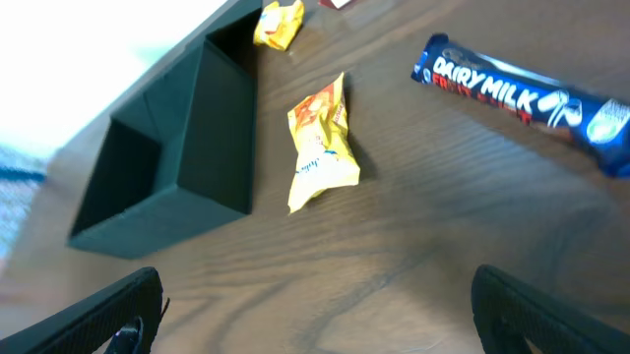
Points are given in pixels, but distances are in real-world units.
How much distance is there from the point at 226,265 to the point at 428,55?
0.242 meters

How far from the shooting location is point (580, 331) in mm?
61

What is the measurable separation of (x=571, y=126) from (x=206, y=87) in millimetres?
299

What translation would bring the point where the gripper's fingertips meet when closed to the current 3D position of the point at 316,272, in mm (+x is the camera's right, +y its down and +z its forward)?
(3, 37, 139)

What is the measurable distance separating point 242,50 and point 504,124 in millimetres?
369

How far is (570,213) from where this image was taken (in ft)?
0.523

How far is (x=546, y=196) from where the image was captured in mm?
169

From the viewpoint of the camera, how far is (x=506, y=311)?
0.252ft

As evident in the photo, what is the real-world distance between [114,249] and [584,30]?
0.454m

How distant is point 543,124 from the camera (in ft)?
0.535

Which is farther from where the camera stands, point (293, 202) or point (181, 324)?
point (181, 324)

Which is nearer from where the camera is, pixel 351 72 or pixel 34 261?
pixel 351 72

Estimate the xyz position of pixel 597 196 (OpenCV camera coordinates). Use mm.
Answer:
(141, 10, 156)

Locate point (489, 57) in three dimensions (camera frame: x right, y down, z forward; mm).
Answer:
(123, -82, 219)

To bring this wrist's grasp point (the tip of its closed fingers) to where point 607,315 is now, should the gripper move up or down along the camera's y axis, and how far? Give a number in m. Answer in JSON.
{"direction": "down", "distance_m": 0.026}

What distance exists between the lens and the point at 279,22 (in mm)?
367

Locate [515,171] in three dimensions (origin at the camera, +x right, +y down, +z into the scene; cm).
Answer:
(11.7, -0.2, 18.2)

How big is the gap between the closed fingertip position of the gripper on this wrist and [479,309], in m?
0.048

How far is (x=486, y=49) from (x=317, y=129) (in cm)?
13.4

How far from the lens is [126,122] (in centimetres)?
44.5

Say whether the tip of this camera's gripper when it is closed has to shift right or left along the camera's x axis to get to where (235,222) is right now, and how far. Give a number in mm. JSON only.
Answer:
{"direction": "left", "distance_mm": 74}

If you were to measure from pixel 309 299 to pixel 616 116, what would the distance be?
7.84 inches

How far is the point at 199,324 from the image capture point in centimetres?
28.4

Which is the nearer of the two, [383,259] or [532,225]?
[532,225]

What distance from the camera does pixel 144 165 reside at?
0.446 metres

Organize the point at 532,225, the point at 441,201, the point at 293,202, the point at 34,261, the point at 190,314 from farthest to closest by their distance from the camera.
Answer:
the point at 34,261 → the point at 190,314 → the point at 293,202 → the point at 441,201 → the point at 532,225

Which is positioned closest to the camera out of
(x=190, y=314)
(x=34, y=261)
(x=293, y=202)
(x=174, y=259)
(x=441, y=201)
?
(x=441, y=201)
